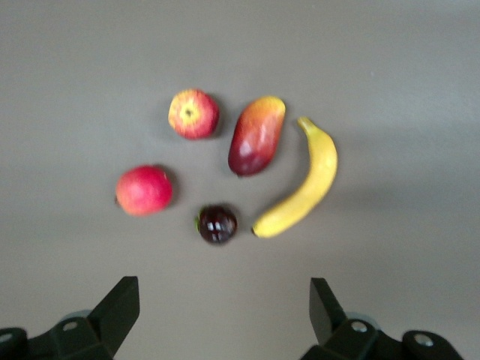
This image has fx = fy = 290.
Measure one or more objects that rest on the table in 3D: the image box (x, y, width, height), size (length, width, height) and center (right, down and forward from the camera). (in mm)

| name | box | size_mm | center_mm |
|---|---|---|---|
| red yellow apple | [116, 165, 56, 52] | [72, 71, 67] | [-138, 13, 442] |
| yellow banana | [251, 117, 87, 121] | [186, 77, 37] | [87, 8, 436] |

